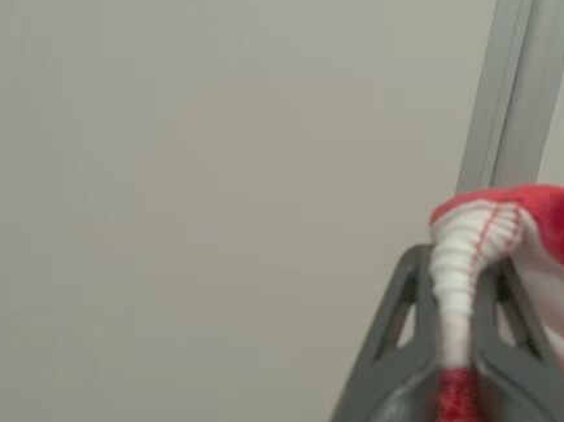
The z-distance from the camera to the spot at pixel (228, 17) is 37.4 cm.
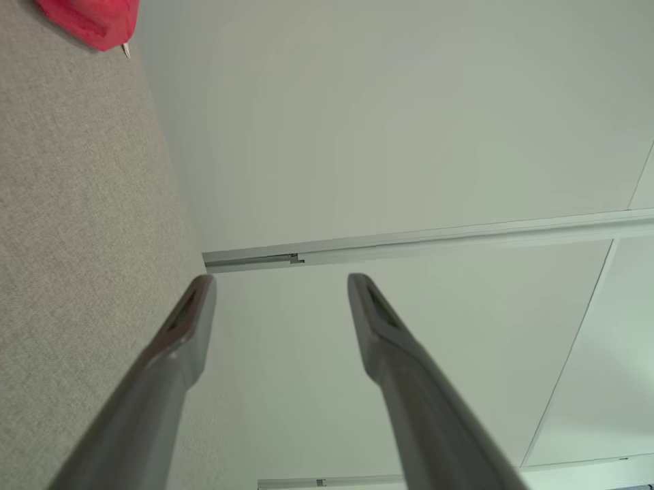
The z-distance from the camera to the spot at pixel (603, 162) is 75.7 cm.
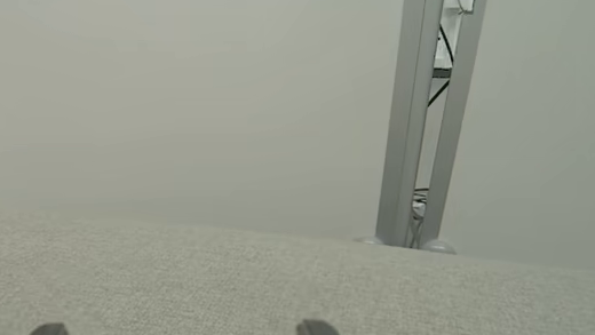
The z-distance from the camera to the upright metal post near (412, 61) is 60.1 cm.
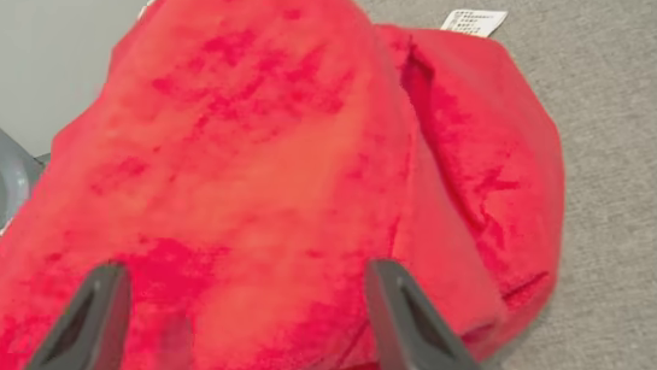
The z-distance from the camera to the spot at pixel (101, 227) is 13.3 cm.
